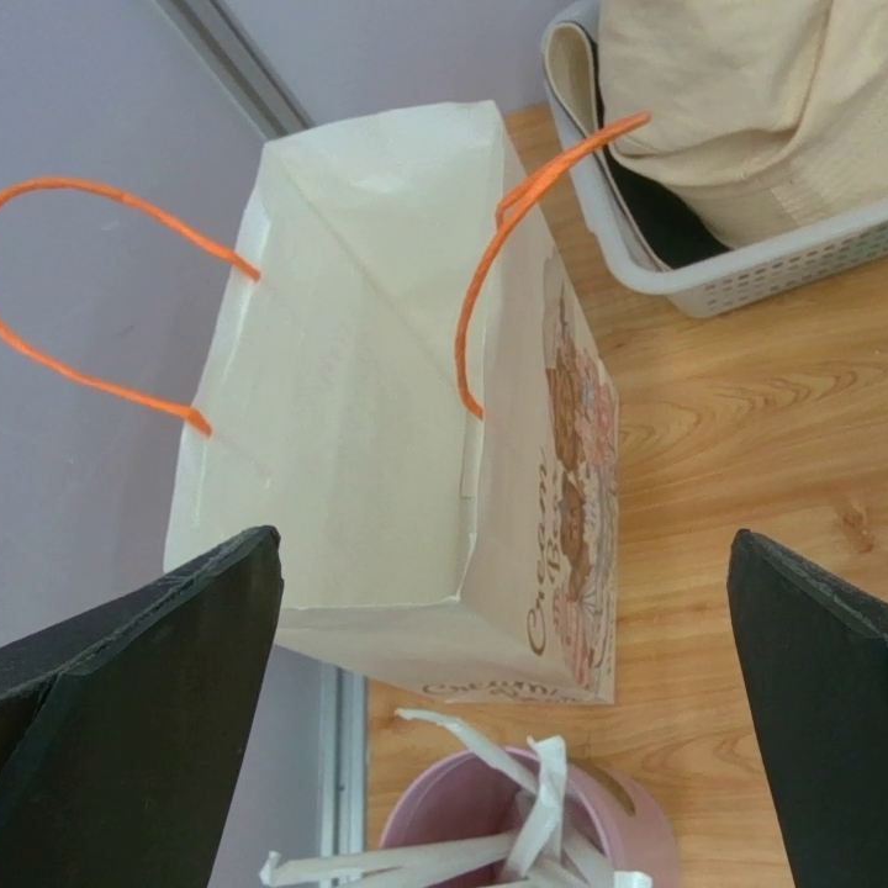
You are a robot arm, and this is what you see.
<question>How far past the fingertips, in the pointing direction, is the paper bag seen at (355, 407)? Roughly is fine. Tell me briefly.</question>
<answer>Roughly 8 inches ahead of the tips.</answer>
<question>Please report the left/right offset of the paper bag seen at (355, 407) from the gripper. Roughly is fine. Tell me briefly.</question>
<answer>3 inches to the left.</answer>
